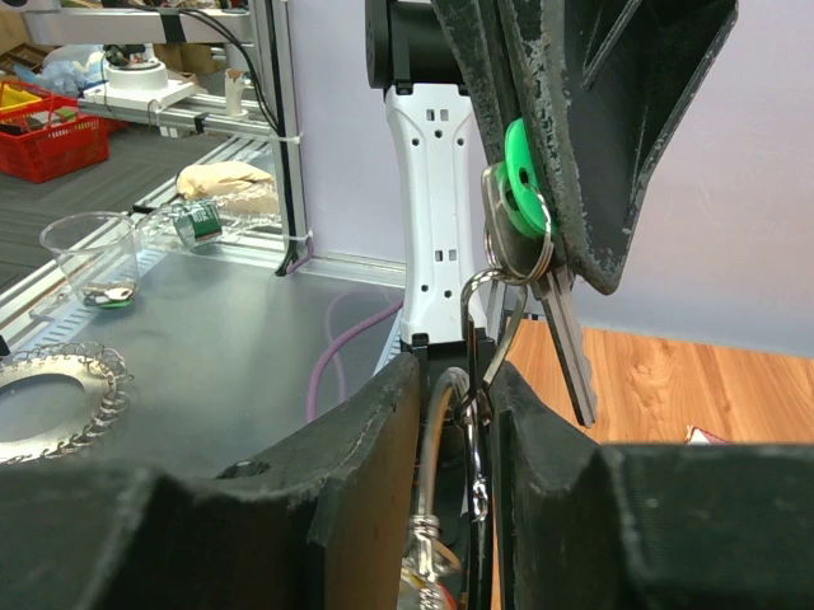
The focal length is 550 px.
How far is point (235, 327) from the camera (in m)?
0.65
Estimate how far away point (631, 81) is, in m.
0.12
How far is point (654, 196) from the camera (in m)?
0.67
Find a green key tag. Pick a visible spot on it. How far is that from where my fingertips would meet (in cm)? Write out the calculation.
Where the fingertips would meet: pixel (453, 368), depth ≈ 14.9 cm
Green key tag: pixel (523, 209), depth ≈ 9.7 cm
Forward = object depth - fingertip depth = 9.7 - 14.9 = -5.2 cm
Right of the fingertips ≈ 1.4 cm
Down from the fingertips ≈ -3.5 cm
Straight-line distance = √(forward² + right² + down²) = √((-5.2)² + 1.4² + (-3.5)²) = 6.4 cm
